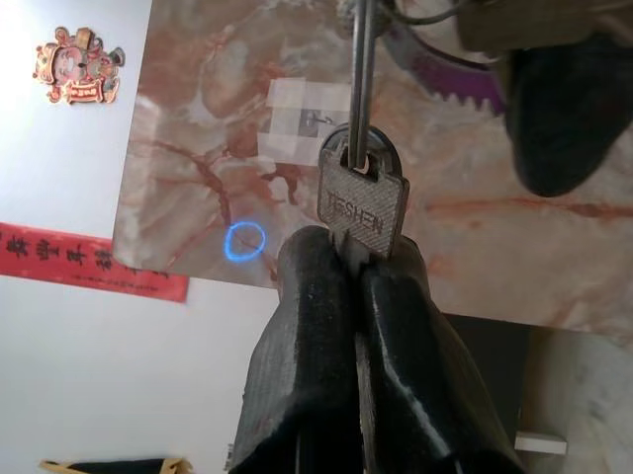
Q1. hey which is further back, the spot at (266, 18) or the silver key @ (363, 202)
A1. The spot at (266, 18)

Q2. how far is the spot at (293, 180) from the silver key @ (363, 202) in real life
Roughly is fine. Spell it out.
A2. Four hundred ten millimetres

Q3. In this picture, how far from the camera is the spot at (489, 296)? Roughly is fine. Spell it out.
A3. Four hundred sixty-four millimetres

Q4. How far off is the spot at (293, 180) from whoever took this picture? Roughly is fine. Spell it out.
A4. Four hundred eighty millimetres

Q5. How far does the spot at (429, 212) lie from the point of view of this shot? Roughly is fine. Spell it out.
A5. Four hundred seventy millimetres

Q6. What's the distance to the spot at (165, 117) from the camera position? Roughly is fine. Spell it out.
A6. Four hundred ninety-four millimetres

